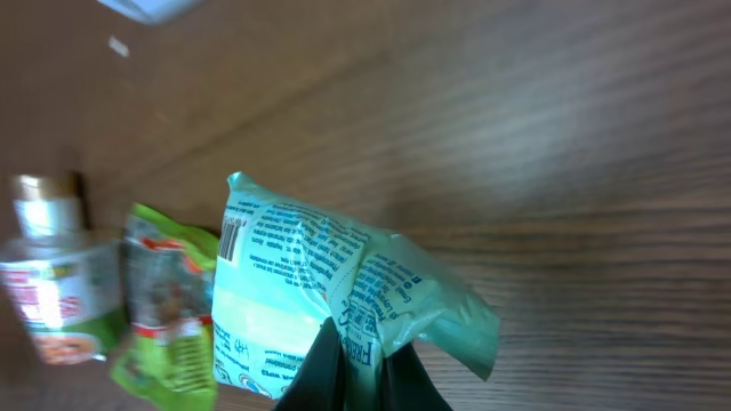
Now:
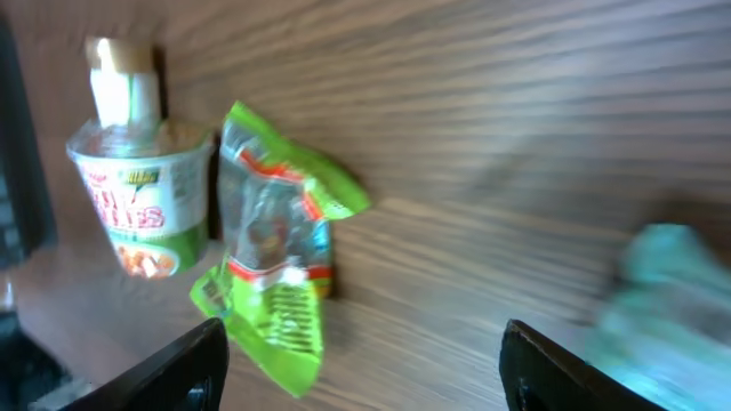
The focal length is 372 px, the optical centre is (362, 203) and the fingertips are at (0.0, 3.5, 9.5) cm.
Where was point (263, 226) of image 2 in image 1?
[160, 288]
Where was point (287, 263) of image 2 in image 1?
[183, 317]
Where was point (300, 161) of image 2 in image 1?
[183, 234]
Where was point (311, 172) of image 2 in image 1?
[189, 241]
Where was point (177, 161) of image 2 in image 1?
[90, 254]
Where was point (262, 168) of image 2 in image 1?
[154, 245]
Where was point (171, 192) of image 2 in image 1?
[87, 281]
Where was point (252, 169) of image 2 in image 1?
[148, 247]
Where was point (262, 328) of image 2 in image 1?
[168, 379]
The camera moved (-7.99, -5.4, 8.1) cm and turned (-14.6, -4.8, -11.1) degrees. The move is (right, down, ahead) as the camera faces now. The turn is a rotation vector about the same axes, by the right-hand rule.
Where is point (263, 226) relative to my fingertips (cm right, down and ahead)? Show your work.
Same point in image 1: (160, 288)
Lens distortion: small
Corrected for the turn = (160, 288) rotated by (14.6, 4.8, 11.1) degrees = (198, 156)
Shift in y = 156 - 226 = -70 px
Pixels from centre = 156 - 203 = -47 px
Depth = (focal length · move down - pixels from centre · move ahead) / shift = (372 · (-5.4) - (-47) · 8.1) / (-70) = (-2008.8 - (-380.7)) / (-70) = -1628.1 / (-70) = 23.3 cm
Right of the camera = (x - centre x) · depth / focal length = (263 - 362) · 23.3 / 372 = -6.2 cm
Down from the camera = (y - centre y) · depth / focal length = (226 - 203) · 23.3 / 372 = 1.4 cm
Offset = (right, down, depth) - fingertips = (-6.2, 1.4, 23.3) - (0.0, 3.5, 9.5) = (-6.2, -2.1, 13.8) cm
Between the fingers? no
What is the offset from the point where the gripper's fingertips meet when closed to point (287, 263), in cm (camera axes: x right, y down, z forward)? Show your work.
Same point in image 1: (183, 317)
Lens distortion: small
Corrected for the turn = (183, 317) rotated by (14.6, 4.8, 11.1) degrees = (217, 186)
Shift in y = 186 - 263 = -77 px
Pixels from centre = 186 - 203 = -17 px
Depth = (focal length · move down - pixels from centre · move ahead) / shift = (372 · (-5.4) - (-17) · 8.1) / (-77) = (-2008.8 - (-137.7)) / (-77) = -1871.1 / (-77) = 24.3 cm
Right of the camera = (x - centre x) · depth / focal length = (287 - 362) · 24.3 / 372 = -4.9 cm
Down from the camera = (y - centre y) · depth / focal length = (263 - 203) · 24.3 / 372 = 3.9 cm
Offset = (right, down, depth) - fingertips = (-4.9, 3.9, 24.3) - (0.0, 3.5, 9.5) = (-4.9, 0.4, 14.8) cm
Between the fingers? no
